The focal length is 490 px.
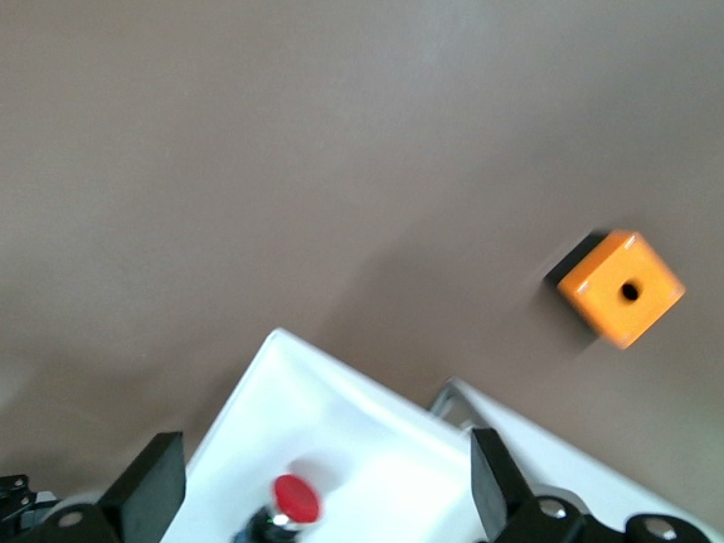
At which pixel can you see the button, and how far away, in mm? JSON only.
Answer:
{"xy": [294, 500], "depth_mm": 324}

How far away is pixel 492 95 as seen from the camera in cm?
46.4

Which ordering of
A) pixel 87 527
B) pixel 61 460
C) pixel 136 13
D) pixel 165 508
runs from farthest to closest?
1. pixel 61 460
2. pixel 136 13
3. pixel 165 508
4. pixel 87 527

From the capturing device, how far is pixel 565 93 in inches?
18.50

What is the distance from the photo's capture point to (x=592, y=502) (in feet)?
1.686

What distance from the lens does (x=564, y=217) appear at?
1.606 ft

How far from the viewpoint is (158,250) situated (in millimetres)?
459

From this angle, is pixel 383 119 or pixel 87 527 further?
pixel 383 119

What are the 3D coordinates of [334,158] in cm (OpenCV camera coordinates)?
(-2.6, -10.8, 46.0)

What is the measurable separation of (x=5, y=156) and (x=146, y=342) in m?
0.210

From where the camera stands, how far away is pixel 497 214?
483mm

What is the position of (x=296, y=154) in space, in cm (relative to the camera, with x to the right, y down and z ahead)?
(-6.2, -11.0, 45.7)

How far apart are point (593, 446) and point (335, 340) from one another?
0.308m

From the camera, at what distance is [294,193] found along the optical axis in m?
0.462

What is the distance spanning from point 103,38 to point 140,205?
0.151 metres

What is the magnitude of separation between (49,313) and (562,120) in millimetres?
528

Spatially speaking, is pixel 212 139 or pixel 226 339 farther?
pixel 226 339

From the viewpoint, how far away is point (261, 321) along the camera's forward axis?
1.572 ft
